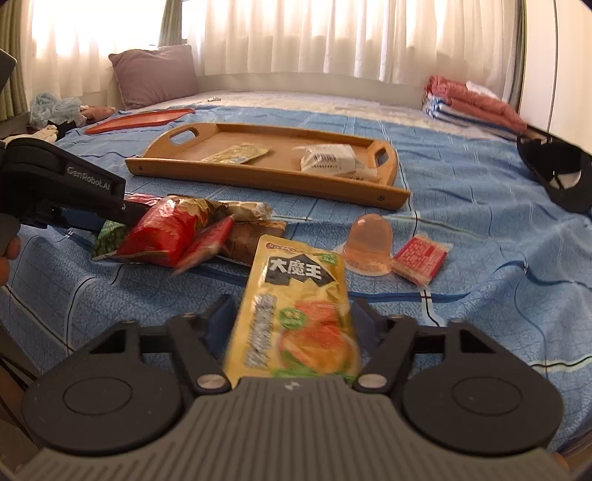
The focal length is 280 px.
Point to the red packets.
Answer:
(162,230)

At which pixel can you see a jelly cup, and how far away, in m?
(368, 244), 0.205 m

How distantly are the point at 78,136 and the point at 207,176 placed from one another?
695mm

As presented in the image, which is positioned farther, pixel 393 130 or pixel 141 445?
pixel 393 130

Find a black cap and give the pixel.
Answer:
(558, 177)

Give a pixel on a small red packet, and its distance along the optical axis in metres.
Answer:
(419, 257), 0.208 metres

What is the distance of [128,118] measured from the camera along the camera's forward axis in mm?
861

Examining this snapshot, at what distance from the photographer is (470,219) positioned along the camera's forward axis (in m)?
0.265

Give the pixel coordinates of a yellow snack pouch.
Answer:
[296,310]

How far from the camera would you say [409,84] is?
4.659ft

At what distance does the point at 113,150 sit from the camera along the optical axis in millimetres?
468

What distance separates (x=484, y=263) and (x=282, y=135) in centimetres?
42.9

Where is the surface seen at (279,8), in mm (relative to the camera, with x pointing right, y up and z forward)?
(-92, 1448, 1308)

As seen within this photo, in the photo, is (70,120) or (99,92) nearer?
(70,120)

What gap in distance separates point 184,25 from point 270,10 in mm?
663

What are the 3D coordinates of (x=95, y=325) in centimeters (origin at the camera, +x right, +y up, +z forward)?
(-12.6, -5.6, 13.6)

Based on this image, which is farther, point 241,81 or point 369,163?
point 241,81

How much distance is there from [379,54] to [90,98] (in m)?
1.664

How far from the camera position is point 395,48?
1298 millimetres

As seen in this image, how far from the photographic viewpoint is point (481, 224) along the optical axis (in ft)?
0.865

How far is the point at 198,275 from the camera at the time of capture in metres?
0.177

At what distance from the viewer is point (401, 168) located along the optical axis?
0.414 metres
